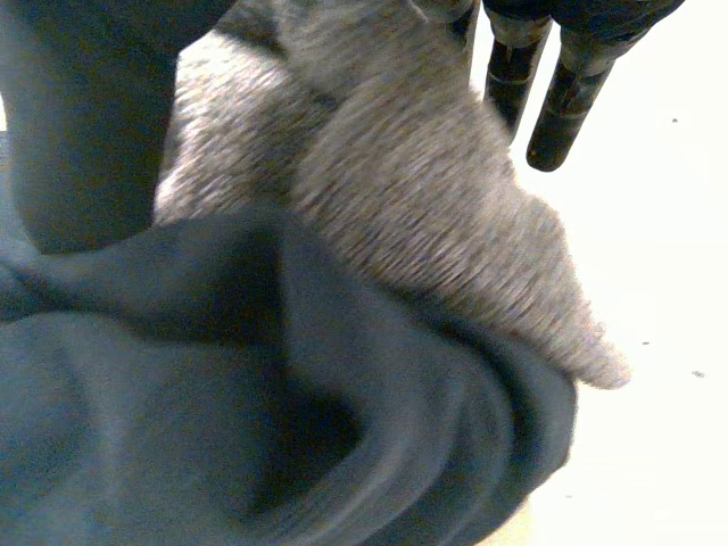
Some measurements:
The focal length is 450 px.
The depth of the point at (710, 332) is 17.2 inches.
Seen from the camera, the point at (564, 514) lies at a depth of 18.5 inches.
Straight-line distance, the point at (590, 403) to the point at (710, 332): 5.2 inches.
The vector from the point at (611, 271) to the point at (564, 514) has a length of 10.3 inches.
